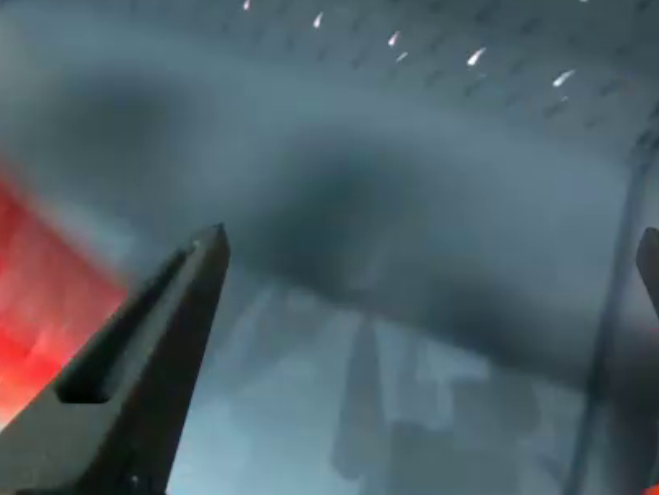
How far does the camera sit from pixel 119,156?
Answer:
34.1 cm
Pick the farther one: pixel 480,404 or pixel 95,113.
Answer:
Pixel 95,113
Estimate depth: pixel 56,471.
Answer:
6.9 cm
At what distance from the camera does pixel 522,144 appear?
Answer:
29.9 cm
Tell me the distance from the camera to pixel 428,405.
Answer:
24.0 cm
What's the distance from my viewpoint to pixel 5,69?
Answer:
39.6 cm
